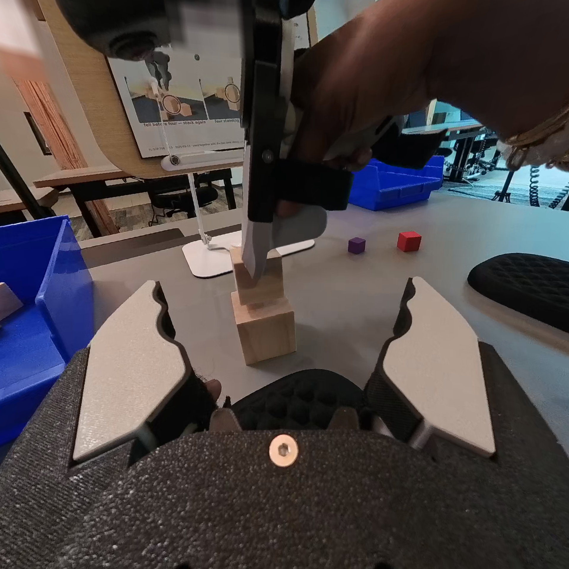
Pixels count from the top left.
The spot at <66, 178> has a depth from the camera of 1.34 m.
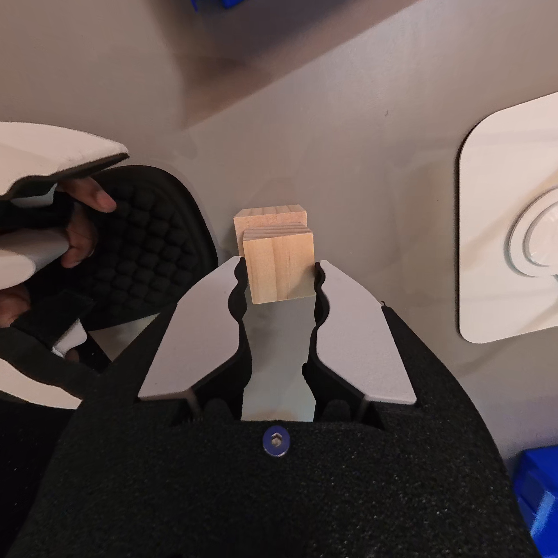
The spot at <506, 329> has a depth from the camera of 0.26 m.
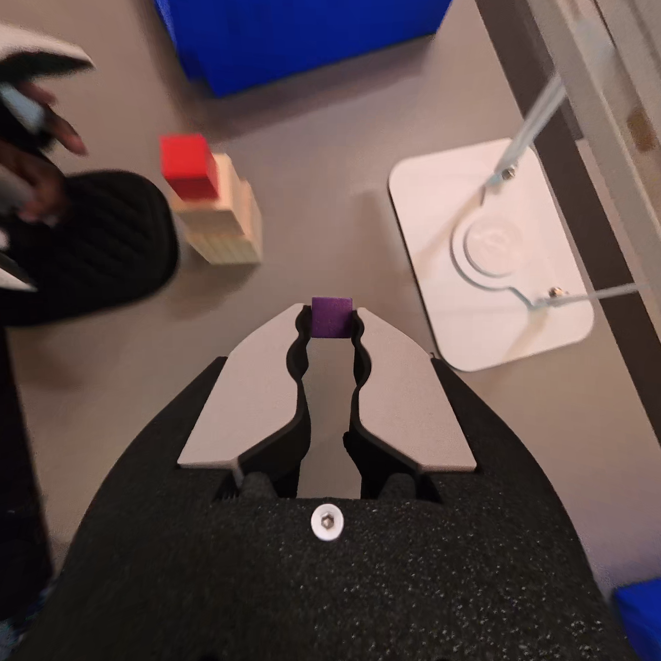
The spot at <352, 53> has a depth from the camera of 0.30 m.
